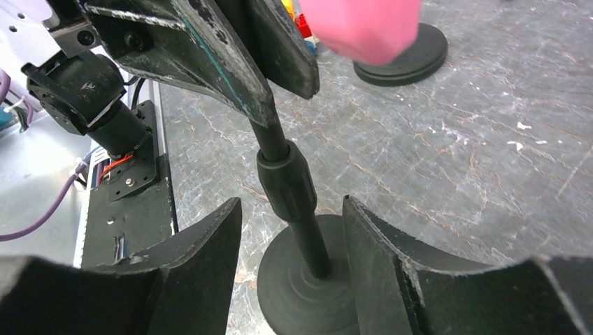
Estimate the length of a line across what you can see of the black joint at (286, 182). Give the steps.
Real size ≈ 2.2 cm
Endpoints: (264, 190), (310, 175)
Apparent size = √((310 - 264)² + (190 - 175)²) = 48 px
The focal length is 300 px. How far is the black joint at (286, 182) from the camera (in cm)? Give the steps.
Depth = focal length · real size / apparent size = 300 · 2.2 / 48 = 13.8 cm
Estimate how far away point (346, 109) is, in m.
0.36
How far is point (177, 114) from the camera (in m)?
0.47
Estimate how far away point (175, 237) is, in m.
0.10
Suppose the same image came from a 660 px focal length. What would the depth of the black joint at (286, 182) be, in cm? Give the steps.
Depth = focal length · real size / apparent size = 660 · 2.2 / 48 = 30.3 cm
